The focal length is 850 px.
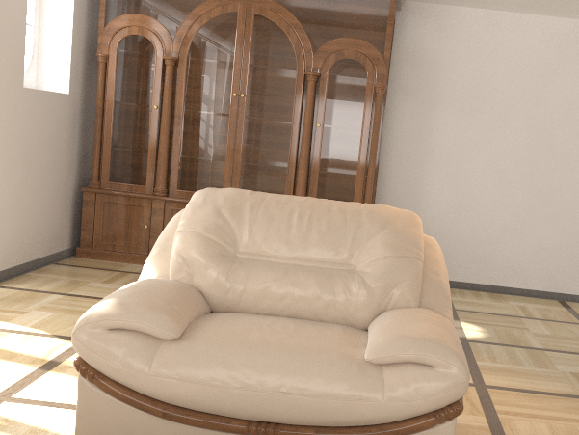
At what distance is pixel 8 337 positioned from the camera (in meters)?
4.33

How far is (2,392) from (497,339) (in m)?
3.07

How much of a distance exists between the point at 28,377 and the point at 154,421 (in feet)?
3.65

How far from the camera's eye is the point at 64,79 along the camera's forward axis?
658 centimetres

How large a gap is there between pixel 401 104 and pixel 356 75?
0.68m

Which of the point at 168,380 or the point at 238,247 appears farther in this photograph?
the point at 238,247

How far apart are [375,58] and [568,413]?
3454 millimetres

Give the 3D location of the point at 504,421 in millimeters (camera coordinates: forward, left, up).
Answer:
(3652, -943, -897)

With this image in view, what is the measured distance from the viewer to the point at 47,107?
6211 mm

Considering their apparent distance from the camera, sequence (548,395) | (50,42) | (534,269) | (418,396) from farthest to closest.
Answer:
(534,269) → (50,42) → (548,395) → (418,396)

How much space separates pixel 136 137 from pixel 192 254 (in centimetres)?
367

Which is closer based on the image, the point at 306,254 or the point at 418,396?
the point at 418,396

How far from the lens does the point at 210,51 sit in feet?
21.9

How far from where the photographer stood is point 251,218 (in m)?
3.37

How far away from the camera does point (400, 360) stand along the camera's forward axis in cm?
270

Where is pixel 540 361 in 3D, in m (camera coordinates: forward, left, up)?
(4.83, -1.46, -0.83)

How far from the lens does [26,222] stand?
19.8ft

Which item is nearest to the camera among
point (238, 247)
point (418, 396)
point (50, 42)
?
point (418, 396)

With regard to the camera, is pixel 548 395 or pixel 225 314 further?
pixel 548 395

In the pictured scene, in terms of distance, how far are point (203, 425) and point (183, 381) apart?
0.17 meters

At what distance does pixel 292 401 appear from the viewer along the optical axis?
107 inches

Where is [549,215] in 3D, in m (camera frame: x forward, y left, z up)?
(7.01, -2.17, 0.02)

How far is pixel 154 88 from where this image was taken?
673 centimetres
